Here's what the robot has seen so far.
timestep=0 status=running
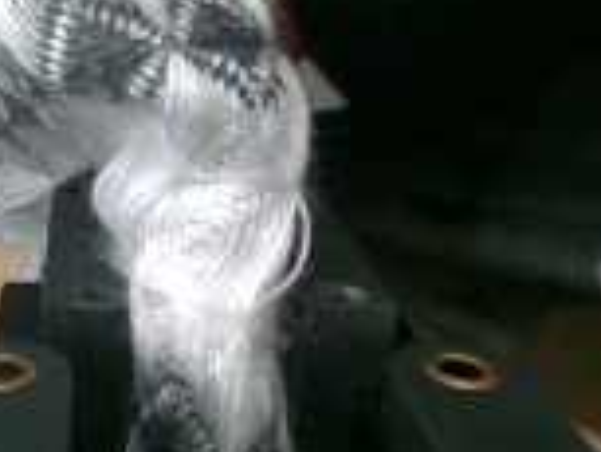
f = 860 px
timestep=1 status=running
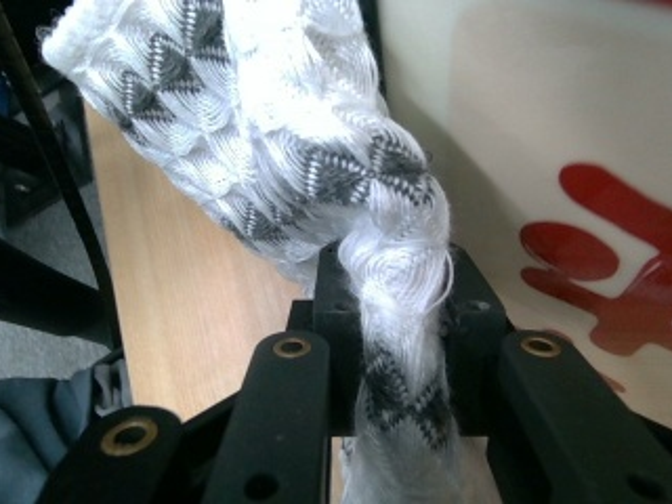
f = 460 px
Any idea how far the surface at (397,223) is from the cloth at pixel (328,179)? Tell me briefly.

Approximately 15 mm.

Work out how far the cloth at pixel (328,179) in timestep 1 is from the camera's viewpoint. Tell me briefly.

Looks like 83 mm.

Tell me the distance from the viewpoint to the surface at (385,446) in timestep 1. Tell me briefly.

I'd say 79 mm.

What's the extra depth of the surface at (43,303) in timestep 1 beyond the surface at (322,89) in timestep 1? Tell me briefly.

260 mm, approximately.

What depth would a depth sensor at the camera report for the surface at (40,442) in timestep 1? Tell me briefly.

It's 258 mm away.

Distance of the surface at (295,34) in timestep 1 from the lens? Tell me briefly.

Looks like 84 mm.

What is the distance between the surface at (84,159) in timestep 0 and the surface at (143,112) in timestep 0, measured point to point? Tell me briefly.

Around 14 mm, point to point.

